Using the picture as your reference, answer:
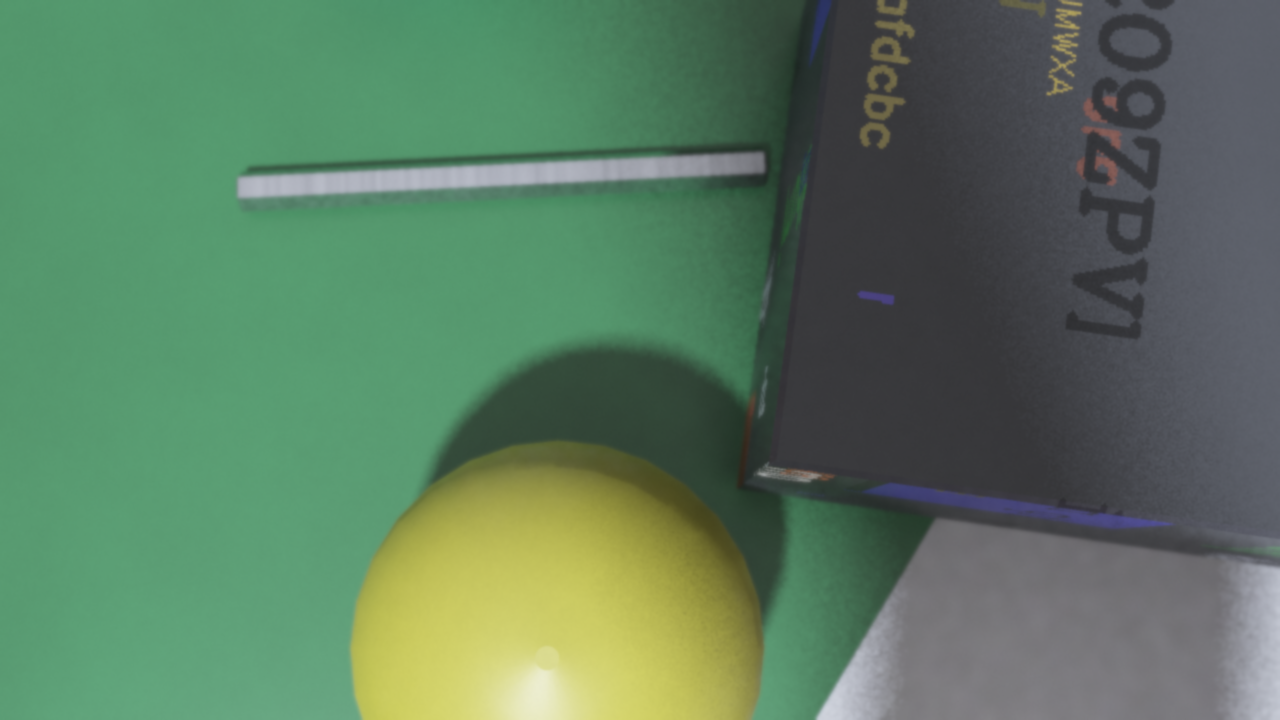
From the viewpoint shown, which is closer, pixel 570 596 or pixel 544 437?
pixel 570 596

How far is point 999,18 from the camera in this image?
0.198 m

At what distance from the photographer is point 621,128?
264mm

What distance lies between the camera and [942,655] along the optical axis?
25.5 cm

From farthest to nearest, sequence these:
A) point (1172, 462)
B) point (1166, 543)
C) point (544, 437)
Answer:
point (544, 437)
point (1166, 543)
point (1172, 462)

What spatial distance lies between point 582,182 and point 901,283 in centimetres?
7.8

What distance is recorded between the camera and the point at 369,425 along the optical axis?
0.259 meters

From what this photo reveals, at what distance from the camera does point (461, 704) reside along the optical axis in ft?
0.656

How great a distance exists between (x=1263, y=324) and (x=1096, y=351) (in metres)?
0.020

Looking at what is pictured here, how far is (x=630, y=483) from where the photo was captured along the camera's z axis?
214 mm

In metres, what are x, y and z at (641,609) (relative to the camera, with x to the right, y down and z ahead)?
(0.000, 0.031, 0.202)

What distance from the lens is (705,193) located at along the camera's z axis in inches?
10.36

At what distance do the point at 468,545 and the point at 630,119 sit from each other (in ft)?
0.289

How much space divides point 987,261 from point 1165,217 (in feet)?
0.072

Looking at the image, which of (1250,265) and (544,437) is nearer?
(1250,265)

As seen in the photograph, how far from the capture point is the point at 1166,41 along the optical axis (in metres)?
0.198

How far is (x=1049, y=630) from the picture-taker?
0.255 m

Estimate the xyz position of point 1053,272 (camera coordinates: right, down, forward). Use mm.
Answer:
(49, -10, 194)

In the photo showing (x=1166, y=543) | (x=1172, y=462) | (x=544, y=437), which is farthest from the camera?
(x=544, y=437)

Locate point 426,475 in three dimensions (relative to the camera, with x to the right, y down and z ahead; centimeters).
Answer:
(-3.4, 1.8, 25.8)

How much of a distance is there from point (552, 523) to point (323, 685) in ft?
0.225
